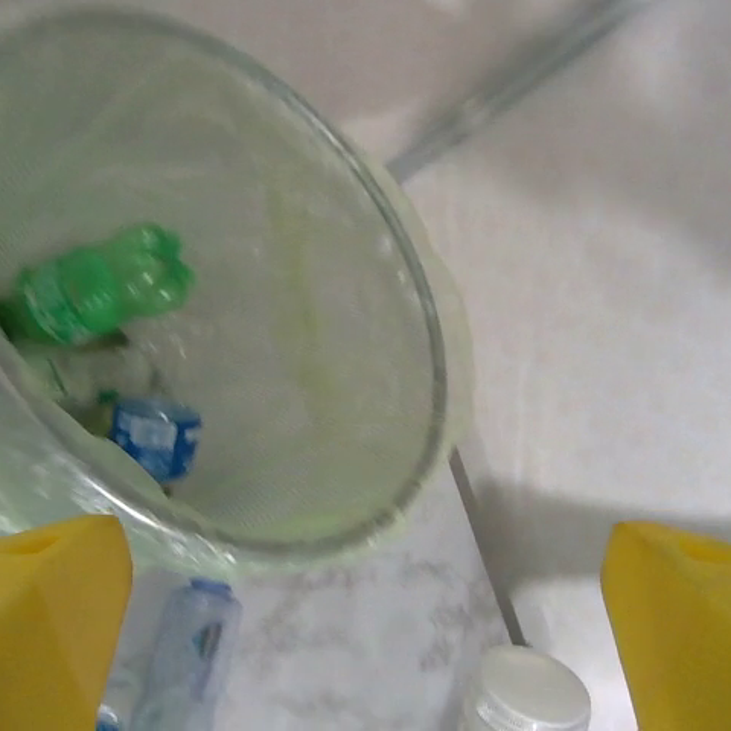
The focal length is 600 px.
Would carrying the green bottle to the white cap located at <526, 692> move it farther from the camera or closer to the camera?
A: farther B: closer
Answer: B
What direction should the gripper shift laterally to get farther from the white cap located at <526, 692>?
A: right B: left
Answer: B
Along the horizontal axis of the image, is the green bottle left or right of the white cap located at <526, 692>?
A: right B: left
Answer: B
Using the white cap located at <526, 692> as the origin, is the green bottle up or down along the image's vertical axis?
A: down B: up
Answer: B
